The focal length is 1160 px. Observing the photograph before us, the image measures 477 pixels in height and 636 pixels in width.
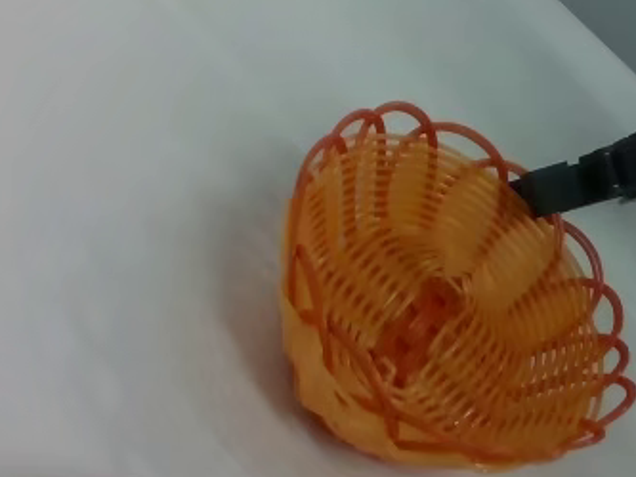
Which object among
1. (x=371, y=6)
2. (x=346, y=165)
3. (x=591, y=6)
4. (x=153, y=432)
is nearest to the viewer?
(x=153, y=432)

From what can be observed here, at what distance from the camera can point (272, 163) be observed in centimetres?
45.1

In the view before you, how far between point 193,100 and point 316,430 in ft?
0.50

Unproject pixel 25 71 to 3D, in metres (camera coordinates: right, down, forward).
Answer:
(-0.098, -0.056, 0.401)

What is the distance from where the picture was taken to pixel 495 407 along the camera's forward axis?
0.40m

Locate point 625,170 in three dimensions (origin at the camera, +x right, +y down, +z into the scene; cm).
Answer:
(11.1, -2.5, 41.8)

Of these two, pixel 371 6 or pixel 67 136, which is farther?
pixel 371 6

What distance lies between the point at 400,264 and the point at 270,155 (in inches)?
2.78

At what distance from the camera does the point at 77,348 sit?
0.33 m

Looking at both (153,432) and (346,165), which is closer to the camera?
(153,432)

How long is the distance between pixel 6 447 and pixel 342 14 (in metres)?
0.35

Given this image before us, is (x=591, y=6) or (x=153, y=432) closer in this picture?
(x=153, y=432)

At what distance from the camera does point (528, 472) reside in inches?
16.12

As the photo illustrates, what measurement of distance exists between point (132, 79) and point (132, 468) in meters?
0.18

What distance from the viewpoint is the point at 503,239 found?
1.444 feet

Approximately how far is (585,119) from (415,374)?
33.9 centimetres

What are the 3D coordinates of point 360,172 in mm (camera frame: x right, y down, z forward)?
(15, -24, 418)

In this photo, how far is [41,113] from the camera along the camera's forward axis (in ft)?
1.28

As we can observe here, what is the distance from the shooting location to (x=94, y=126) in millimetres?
401

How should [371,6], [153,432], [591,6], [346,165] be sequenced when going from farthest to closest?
[591,6], [371,6], [346,165], [153,432]

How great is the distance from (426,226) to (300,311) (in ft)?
0.38

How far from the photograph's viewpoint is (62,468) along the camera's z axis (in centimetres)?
29.5

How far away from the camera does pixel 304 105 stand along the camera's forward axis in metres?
0.50
